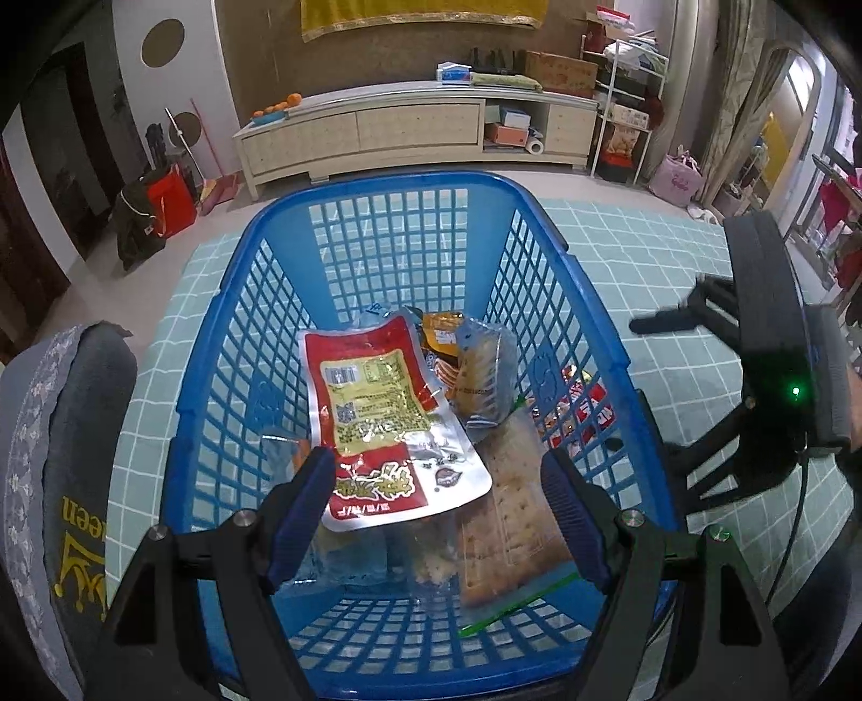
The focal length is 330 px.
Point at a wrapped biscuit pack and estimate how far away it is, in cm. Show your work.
Position in the image: (482, 372)
Opposite edges: (480, 440), (491, 323)
Size in pixels = sqrt((491 - 480)^2 + (440 - 323)^2) = 118 px
Real size ≈ 6.7 cm
Distance from the camera = focal length * real size / size in pixels = 330 * 6.7 / 118 = 18.7 cm
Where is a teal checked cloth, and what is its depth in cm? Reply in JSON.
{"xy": [647, 258], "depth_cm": 32.4}
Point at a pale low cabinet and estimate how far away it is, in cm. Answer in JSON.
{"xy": [419, 129], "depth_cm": 117.6}
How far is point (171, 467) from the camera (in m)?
0.09
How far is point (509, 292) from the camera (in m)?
0.21
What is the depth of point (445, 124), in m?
1.17
